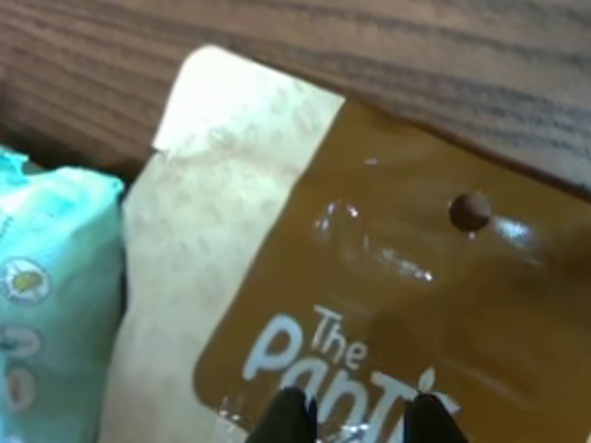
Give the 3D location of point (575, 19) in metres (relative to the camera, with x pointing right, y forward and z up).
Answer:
(0.053, 0.118, 0.038)

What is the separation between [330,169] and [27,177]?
0.259 feet

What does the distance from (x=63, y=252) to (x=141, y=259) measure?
25 millimetres

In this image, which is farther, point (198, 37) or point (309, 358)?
point (198, 37)

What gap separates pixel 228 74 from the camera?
0.15 metres

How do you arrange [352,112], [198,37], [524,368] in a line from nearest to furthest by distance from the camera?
[524,368]
[352,112]
[198,37]

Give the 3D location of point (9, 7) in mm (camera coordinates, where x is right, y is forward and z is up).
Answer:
(-85, 206, 65)

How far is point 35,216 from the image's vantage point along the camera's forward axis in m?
0.17

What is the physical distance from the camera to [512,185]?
0.12 metres

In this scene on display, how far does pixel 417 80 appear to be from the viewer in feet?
0.45

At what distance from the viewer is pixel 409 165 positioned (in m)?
0.13

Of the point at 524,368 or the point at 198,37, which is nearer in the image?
the point at 524,368

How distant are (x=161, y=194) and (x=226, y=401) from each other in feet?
0.16

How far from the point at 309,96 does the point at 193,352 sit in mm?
57

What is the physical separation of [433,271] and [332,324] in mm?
21

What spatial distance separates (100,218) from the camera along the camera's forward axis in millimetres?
163

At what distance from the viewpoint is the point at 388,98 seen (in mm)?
141

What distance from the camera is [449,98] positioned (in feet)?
0.44

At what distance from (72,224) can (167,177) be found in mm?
28

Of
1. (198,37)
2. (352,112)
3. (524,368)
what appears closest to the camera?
(524,368)

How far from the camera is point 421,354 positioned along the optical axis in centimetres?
11.8

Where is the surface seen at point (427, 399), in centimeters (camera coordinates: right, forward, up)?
(1.8, 8.9, -2.4)

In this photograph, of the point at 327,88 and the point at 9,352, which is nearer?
the point at 327,88
